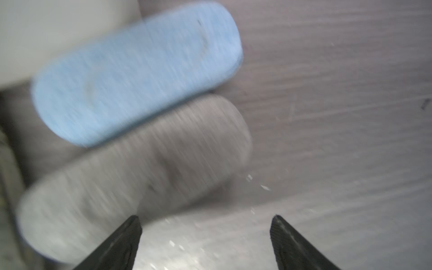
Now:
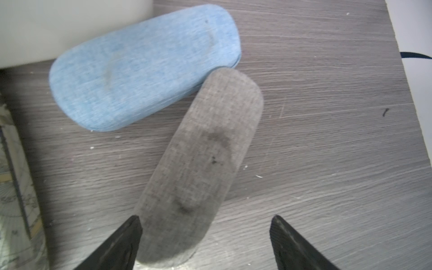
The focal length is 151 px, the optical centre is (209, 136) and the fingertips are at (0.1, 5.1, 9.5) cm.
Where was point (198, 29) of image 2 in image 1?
[190, 31]
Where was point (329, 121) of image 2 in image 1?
[350, 120]
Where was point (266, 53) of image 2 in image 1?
[272, 46]
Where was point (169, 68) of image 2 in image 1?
[156, 77]
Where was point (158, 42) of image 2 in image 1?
[144, 50]
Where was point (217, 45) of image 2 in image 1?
[212, 47]
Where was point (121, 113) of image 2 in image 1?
[104, 126]
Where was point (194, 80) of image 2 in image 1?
[184, 88]
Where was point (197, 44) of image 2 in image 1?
[189, 48]
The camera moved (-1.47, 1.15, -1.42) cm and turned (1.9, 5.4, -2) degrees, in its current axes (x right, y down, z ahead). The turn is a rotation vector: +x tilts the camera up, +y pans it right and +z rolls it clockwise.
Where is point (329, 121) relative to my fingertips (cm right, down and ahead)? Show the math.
In image 1: (350, 120)
Lens distortion: small
With the camera's turn undone = (350, 120) rotated by (-1.9, -5.4, 2) degrees = (326, 130)
Disparity in y = 130 - 121 = 9 px, too small to triangulate
Estimated depth: about 18.9 cm
Right of the camera: about 15.0 cm
Down from the camera: about -1.7 cm
Offset = (right, down, depth) - fingertips = (15.0, -1.7, 18.9) - (0.1, 5.1, 9.5) = (14.9, -6.8, 9.4) cm
Between the fingers? no
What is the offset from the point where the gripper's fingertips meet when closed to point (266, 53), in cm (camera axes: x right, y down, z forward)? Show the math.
In image 1: (272, 46)
Lens distortion: small
With the camera's turn undone = (272, 46) rotated by (-1.9, -5.4, 2) degrees = (258, 57)
Disparity in x = 258 - 266 = -8 px, too small to triangulate
Estimated depth: about 18.4 cm
Right of the camera: about 6.9 cm
Down from the camera: about -9.3 cm
Offset = (right, down, depth) - fingertips = (6.9, -9.3, 18.4) - (0.1, 5.1, 9.5) = (6.8, -14.4, 8.9) cm
Between the fingers? no
